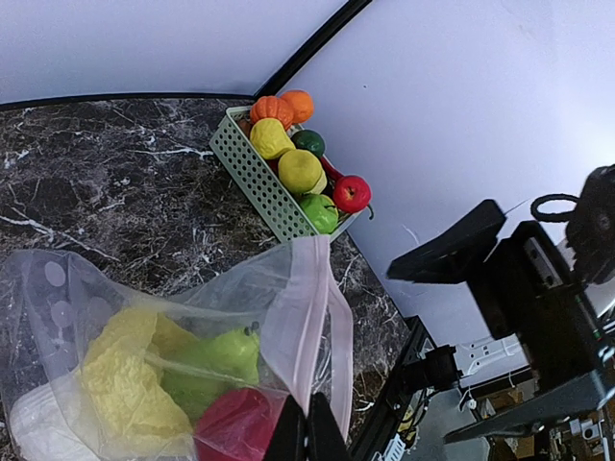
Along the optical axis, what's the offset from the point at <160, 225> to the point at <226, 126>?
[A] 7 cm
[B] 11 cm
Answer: B
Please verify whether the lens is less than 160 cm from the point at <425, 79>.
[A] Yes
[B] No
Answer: A
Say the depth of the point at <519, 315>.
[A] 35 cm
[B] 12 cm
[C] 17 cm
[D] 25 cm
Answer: C
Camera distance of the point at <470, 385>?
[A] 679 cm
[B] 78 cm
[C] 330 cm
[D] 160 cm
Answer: B
